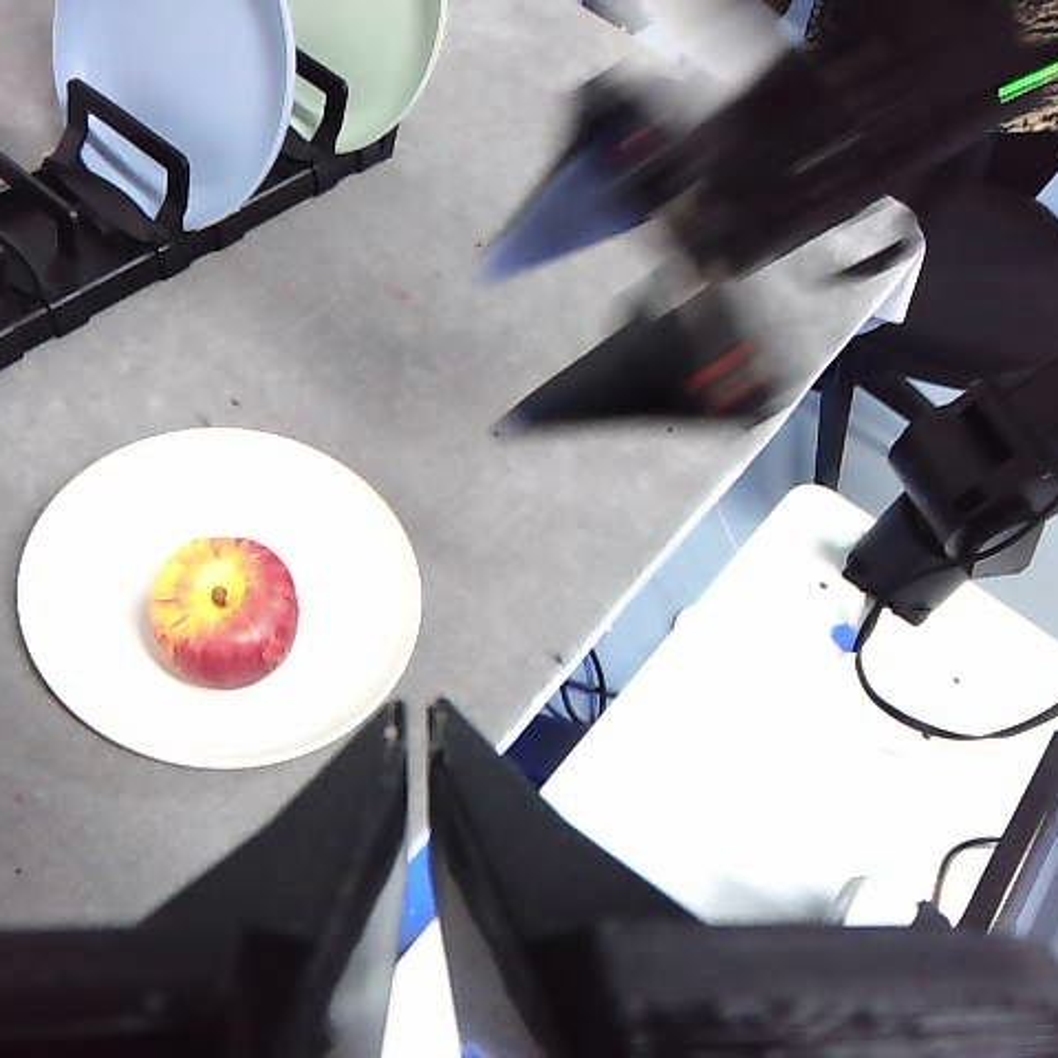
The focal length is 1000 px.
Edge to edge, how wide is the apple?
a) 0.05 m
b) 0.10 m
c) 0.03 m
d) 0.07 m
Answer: d
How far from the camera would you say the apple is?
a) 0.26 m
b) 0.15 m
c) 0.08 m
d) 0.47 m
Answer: d
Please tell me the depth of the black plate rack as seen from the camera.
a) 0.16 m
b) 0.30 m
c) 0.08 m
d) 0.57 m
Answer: d
